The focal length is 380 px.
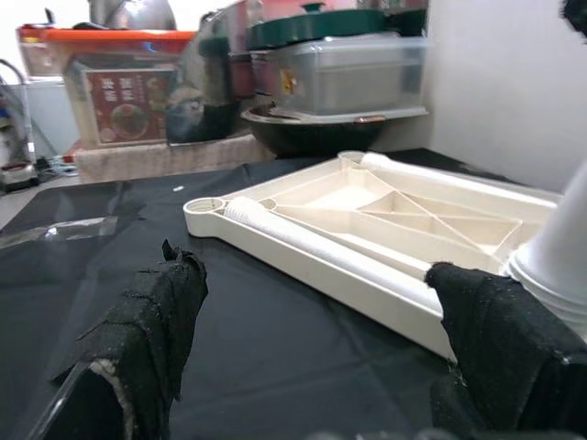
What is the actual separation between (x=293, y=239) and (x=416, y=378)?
6.89 inches

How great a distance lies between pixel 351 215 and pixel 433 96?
1.545 feet

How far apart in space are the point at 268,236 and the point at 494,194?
32.3 centimetres

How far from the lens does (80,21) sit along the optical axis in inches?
36.71

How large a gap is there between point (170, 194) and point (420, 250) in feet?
1.30

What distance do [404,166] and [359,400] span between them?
431 mm

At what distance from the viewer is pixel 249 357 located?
28.8cm

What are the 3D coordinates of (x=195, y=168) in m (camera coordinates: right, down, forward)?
(-0.268, -0.140, 0.982)

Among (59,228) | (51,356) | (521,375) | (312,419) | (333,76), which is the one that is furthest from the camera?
(333,76)

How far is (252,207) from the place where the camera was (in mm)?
451

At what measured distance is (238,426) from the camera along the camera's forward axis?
0.23m

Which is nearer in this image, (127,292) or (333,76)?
(127,292)

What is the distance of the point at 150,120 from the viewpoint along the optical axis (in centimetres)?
94.3

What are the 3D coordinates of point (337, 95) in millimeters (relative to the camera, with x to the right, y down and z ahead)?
(79, -246, 730)

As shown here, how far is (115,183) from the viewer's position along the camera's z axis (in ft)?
2.24

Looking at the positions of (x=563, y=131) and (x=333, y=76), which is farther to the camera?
(x=333, y=76)

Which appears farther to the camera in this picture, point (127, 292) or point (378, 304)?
point (378, 304)

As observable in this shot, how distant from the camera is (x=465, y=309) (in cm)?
8.8

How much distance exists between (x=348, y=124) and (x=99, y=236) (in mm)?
478

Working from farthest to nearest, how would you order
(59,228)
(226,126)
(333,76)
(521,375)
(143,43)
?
(226,126), (143,43), (333,76), (59,228), (521,375)

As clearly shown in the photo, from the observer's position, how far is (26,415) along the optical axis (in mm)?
249

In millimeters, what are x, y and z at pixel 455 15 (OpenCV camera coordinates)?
(299, -392, 704)

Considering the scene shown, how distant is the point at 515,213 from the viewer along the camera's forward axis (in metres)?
0.48
